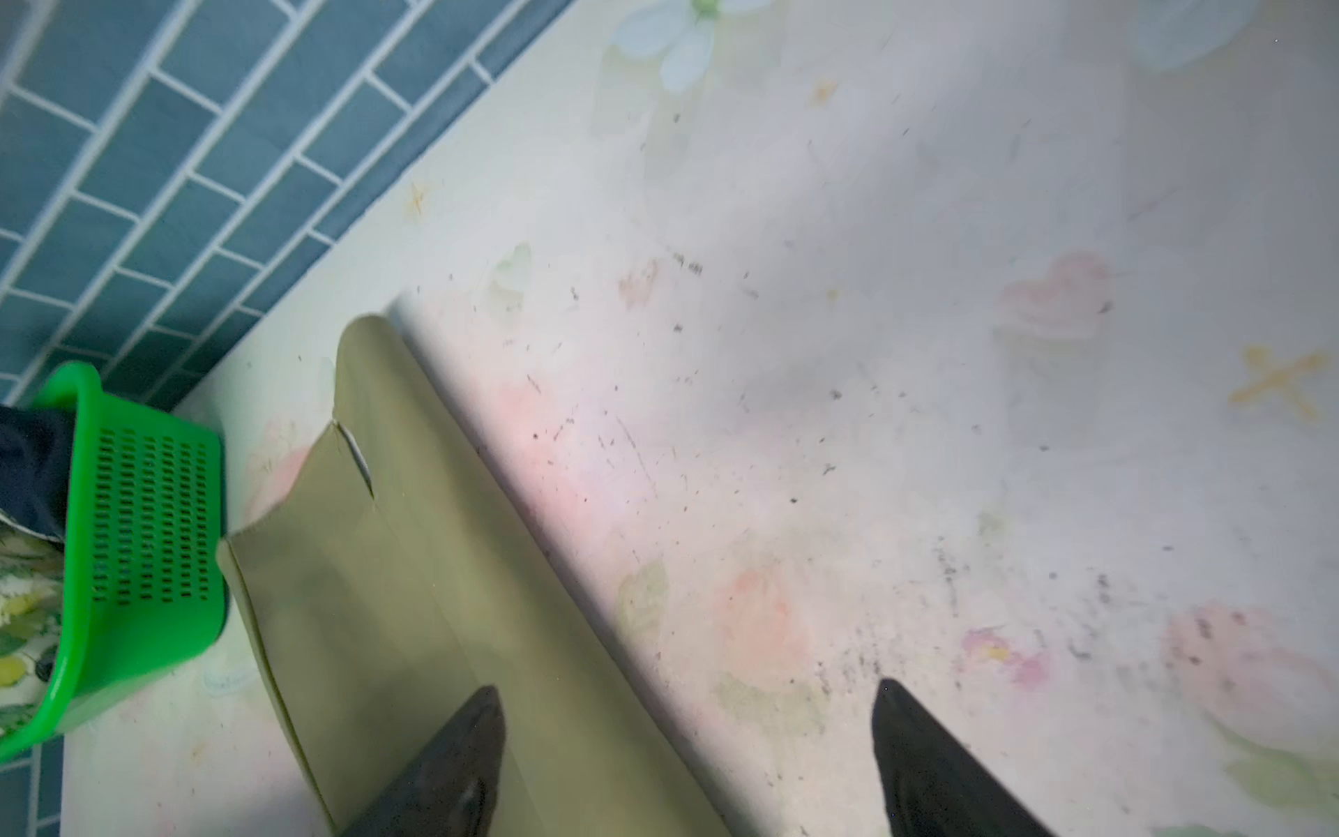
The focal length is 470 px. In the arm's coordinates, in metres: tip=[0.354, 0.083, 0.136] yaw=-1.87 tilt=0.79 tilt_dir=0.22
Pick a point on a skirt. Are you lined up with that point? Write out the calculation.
Skirt: at (405, 580)
Where the gripper would land if it went straight down: (806, 610)
Error right in the image ~ -0.258 m
Error up in the image ~ 0.000 m
Image right, in the arm's axes = (cos(yaw), sin(yaw)) = (cos(-1.87), sin(-1.87)) = (-0.295, -0.956)
Image up, in the arm's axes = (-sin(yaw), cos(yaw)) = (0.956, -0.295)
Move = error right * image right + error up * image up = -0.258 * (-0.295, -0.956) + 0.000 * (0.956, -0.295) = (0.076, 0.247) m
Target = tip + move = (0.354, 0.083) + (0.076, 0.247) = (0.430, 0.330) m
Distance to move = sqrt(0.076**2 + 0.247**2) = 0.258 m
Lined up (within 0.02 m)? 0.258 >= 0.02, so no
